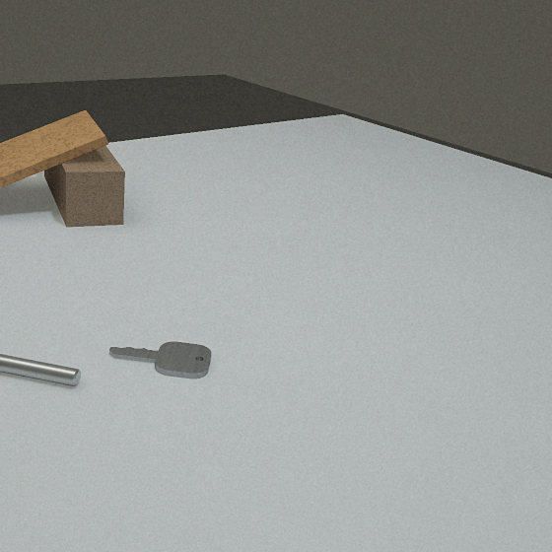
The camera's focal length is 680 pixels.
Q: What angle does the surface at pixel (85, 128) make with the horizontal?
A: 23 degrees
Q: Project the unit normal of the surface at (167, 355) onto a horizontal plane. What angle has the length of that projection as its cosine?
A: 90 degrees
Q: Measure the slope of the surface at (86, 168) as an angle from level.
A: 2 degrees
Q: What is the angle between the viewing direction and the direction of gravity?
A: 65 degrees
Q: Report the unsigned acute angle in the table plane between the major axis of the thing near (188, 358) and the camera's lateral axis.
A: 2 degrees
